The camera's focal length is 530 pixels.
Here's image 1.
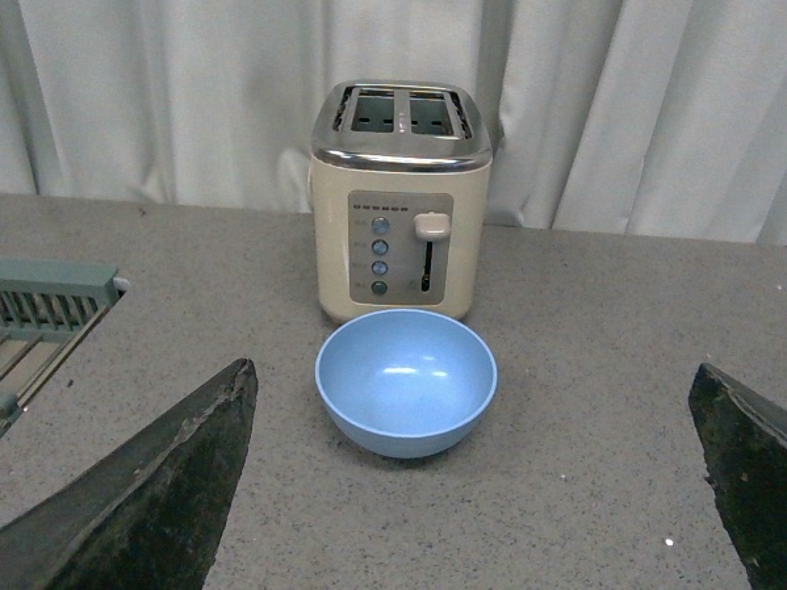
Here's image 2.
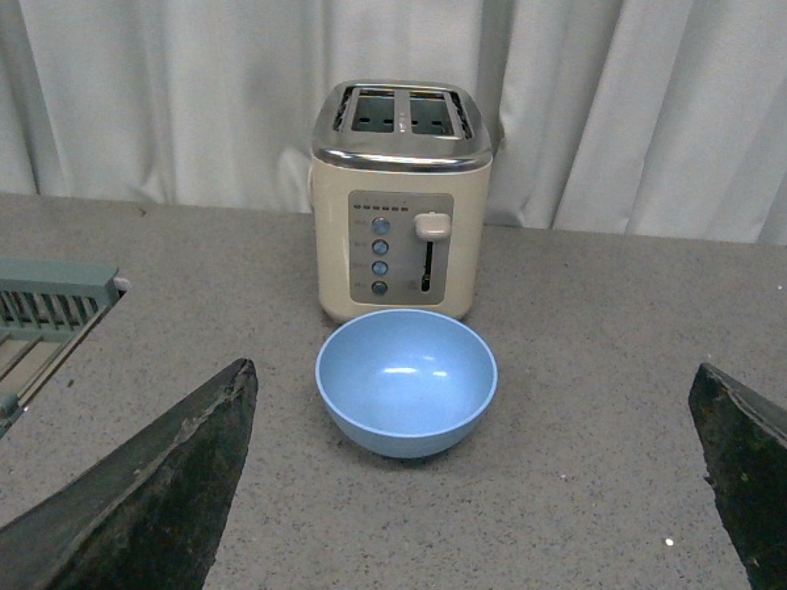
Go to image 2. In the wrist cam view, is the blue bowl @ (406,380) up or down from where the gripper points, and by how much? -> For the arm to point straight at the blue bowl @ (406,380), its up/down shift in the gripper's own frame is 9 in down.
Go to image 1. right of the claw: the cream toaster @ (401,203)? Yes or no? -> no
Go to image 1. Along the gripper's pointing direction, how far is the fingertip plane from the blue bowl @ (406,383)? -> Only counting the approach direction, the blue bowl @ (406,383) is forward of the fingertip plane by 11 in.
